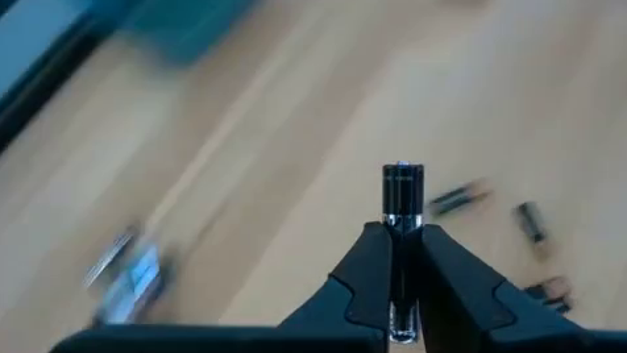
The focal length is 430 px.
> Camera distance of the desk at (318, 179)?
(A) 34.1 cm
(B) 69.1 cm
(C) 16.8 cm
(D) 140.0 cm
A
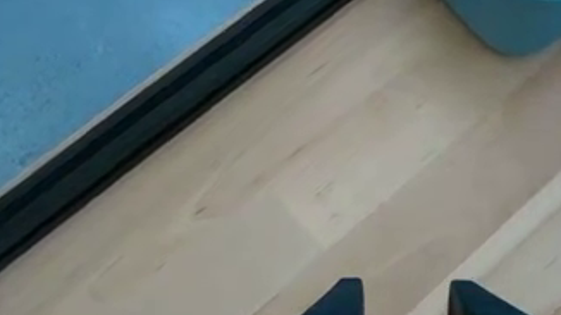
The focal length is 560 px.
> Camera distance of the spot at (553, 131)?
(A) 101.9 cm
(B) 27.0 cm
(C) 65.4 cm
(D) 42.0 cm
B
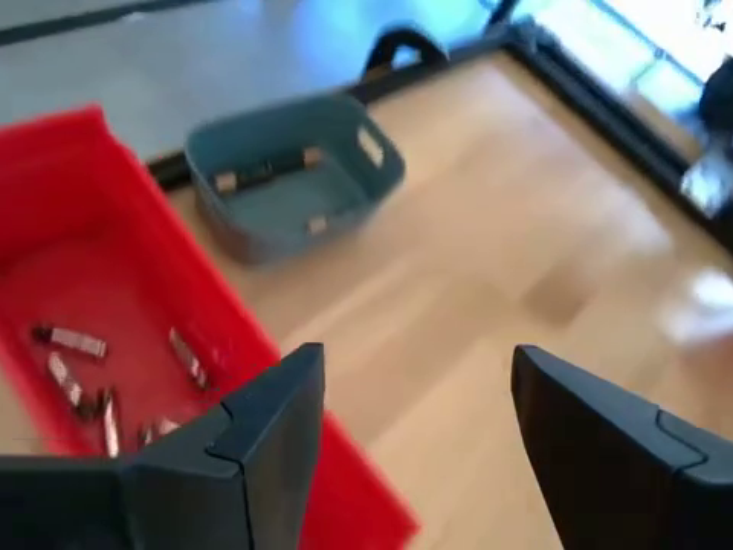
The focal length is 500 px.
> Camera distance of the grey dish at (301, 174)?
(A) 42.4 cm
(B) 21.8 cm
A
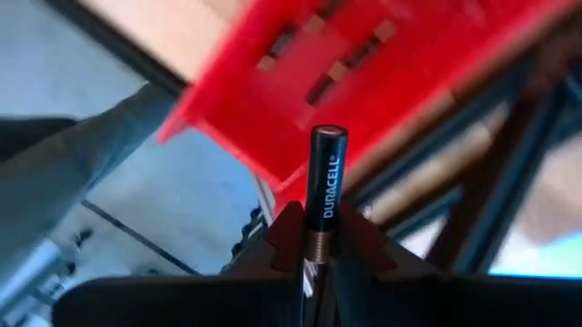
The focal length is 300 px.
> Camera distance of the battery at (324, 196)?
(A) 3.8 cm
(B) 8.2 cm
B
